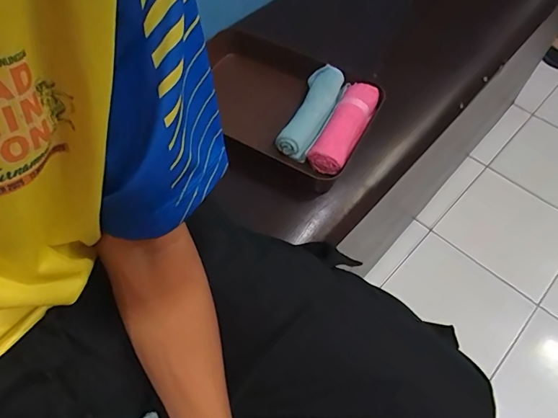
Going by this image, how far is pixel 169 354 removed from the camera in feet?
1.049

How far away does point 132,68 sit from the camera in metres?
0.244

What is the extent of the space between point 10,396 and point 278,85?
494mm

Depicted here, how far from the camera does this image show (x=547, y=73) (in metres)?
1.673

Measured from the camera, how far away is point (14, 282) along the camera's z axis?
0.259 meters

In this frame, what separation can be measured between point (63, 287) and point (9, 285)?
0.121 ft

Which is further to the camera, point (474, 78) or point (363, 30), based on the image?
point (363, 30)

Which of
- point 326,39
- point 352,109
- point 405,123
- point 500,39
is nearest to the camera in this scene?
point 352,109

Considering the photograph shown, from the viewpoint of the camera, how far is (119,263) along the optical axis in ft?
1.039

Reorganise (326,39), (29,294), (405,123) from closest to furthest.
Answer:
1. (29,294)
2. (405,123)
3. (326,39)

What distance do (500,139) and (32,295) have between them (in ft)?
5.380

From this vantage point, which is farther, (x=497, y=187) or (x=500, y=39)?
(x=497, y=187)

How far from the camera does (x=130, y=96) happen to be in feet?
0.827

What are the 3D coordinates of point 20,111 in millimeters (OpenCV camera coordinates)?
(-125, -47, 205)

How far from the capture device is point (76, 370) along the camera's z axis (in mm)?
325

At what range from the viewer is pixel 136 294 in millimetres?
322

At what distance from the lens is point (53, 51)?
0.202m

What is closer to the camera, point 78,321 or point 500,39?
point 78,321

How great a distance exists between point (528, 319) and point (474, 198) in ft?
1.571

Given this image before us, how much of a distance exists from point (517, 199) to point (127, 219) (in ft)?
4.229

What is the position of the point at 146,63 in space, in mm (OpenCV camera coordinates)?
(-77, -84, 245)

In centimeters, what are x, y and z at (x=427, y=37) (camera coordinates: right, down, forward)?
(43.2, -49.9, 122.5)

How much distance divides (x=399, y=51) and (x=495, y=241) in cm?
71.5
